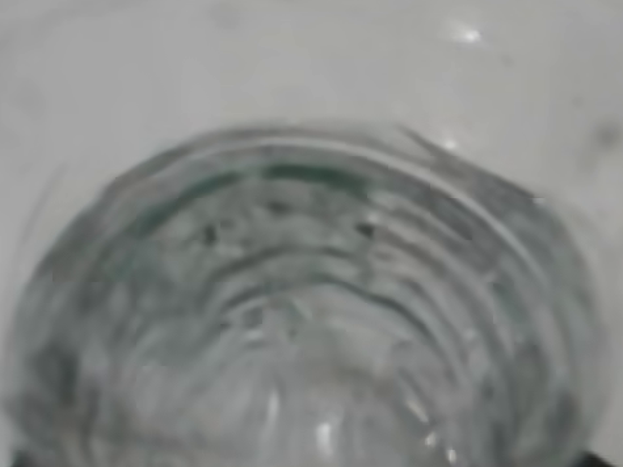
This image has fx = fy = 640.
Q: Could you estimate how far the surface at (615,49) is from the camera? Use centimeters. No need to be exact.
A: 28 centimeters
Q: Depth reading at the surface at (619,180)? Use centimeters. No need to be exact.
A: 21 centimeters
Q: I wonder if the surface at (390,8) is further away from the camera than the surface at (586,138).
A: Yes
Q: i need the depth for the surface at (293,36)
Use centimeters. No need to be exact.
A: 32 centimeters
